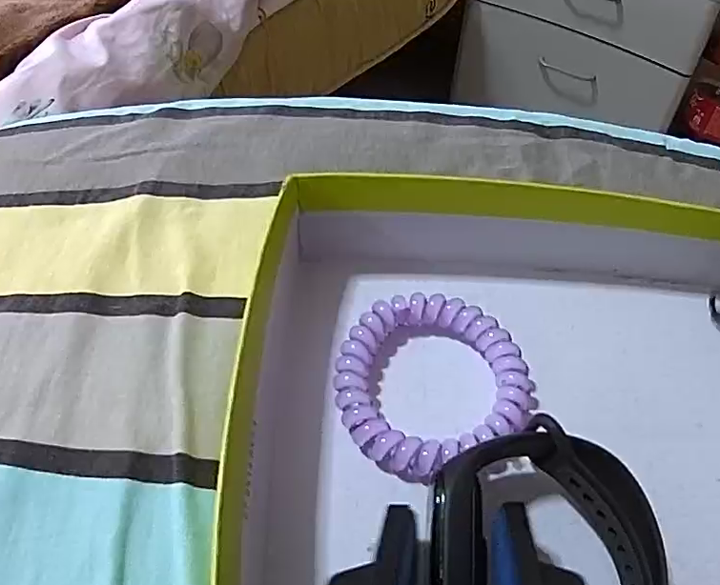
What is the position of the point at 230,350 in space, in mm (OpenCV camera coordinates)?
(-37, 16, 163)

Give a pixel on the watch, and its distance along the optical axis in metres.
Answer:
(462, 554), 0.105 metres

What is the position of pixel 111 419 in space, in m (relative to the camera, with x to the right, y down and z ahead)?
(-0.069, 0.032, 0.149)

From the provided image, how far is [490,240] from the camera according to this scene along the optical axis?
0.174 m

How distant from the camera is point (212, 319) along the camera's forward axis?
0.169m

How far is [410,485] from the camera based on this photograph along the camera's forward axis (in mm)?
136

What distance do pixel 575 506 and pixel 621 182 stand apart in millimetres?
140

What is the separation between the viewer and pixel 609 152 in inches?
8.97

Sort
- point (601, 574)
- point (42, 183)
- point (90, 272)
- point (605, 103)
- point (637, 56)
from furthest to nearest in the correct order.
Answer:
1. point (605, 103)
2. point (637, 56)
3. point (42, 183)
4. point (90, 272)
5. point (601, 574)

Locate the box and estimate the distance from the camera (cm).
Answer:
(462, 192), 16.4 cm

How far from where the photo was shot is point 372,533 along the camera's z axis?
0.128 meters

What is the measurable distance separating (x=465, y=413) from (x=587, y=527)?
0.044 meters

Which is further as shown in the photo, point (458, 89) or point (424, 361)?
point (458, 89)

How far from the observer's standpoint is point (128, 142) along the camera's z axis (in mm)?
227

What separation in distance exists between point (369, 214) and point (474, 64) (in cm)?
90.5

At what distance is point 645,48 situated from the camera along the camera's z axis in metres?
0.780

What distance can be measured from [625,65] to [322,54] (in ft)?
1.576

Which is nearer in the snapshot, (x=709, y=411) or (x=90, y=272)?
(x=709, y=411)

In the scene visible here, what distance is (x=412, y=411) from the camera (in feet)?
0.489
